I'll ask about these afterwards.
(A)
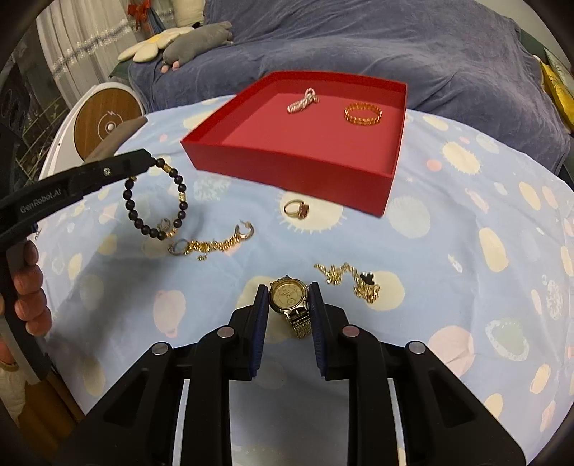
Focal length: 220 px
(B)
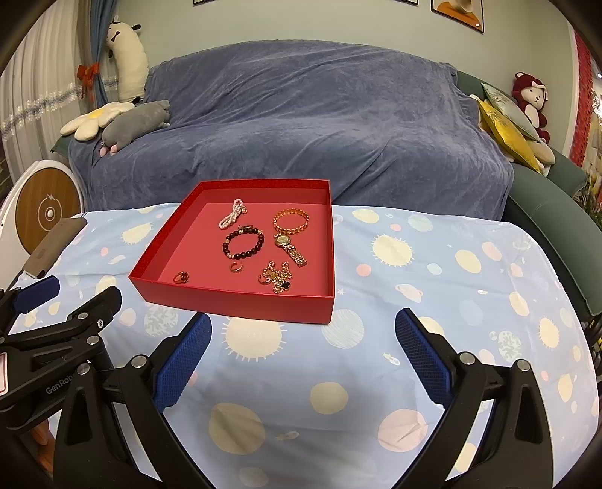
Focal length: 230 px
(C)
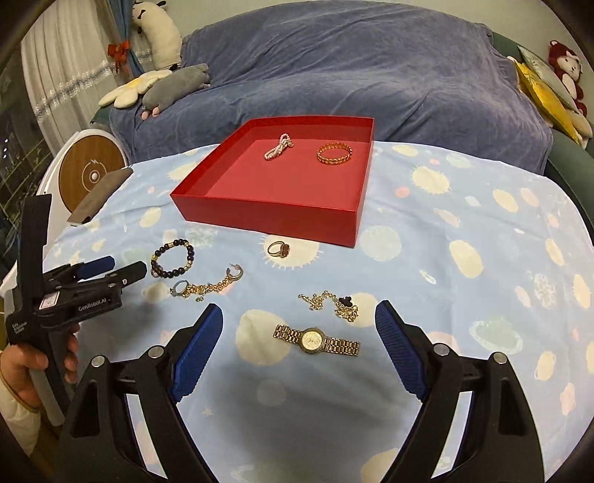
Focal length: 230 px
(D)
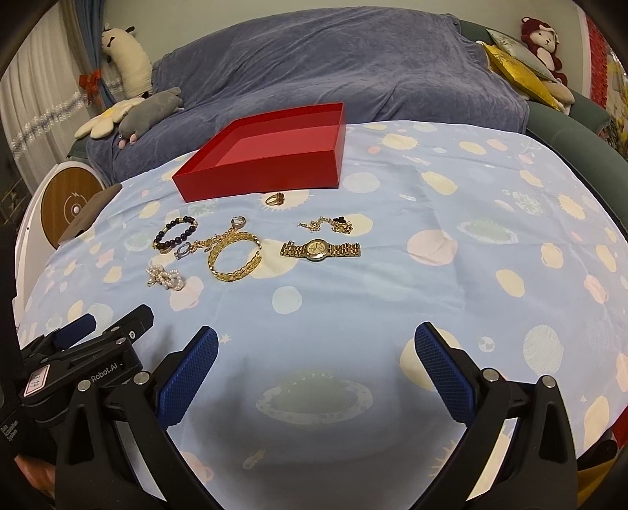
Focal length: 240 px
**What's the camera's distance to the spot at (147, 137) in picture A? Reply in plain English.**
The spot at (147, 137) in picture A appears at a camera distance of 0.373 m.

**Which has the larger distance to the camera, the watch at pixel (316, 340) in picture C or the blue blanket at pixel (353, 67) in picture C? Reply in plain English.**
Depth comparison of the watch at pixel (316, 340) in picture C and the blue blanket at pixel (353, 67) in picture C: the farther is the blue blanket.

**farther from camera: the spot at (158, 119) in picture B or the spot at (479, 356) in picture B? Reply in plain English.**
Looking at the spot at (158, 119) in picture B and the spot at (479, 356) in picture B, the one further back is the spot at (158, 119) in picture B.

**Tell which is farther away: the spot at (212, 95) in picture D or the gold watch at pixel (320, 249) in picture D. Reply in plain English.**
When the spot at (212, 95) in picture D and the gold watch at pixel (320, 249) in picture D are compared by camera distance, the farther is the spot at (212, 95) in picture D.

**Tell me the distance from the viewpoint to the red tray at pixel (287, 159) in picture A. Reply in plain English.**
Looking through the camera, the red tray at pixel (287, 159) in picture A is about 0.185 m away.

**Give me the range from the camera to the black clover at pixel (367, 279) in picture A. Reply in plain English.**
The range from the camera to the black clover at pixel (367, 279) in picture A is 0.162 m.

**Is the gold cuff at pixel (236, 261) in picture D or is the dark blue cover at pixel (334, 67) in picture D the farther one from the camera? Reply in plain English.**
From the camera's viewpoint, the farther of the gold cuff at pixel (236, 261) in picture D and the dark blue cover at pixel (334, 67) in picture D is the dark blue cover.

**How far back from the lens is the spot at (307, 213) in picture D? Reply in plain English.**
Along the camera's viewing axis, the spot at (307, 213) in picture D is 0.262 m out.

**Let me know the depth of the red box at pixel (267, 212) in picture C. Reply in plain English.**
The estimated depth of the red box at pixel (267, 212) in picture C from the camera is 0.231 m.

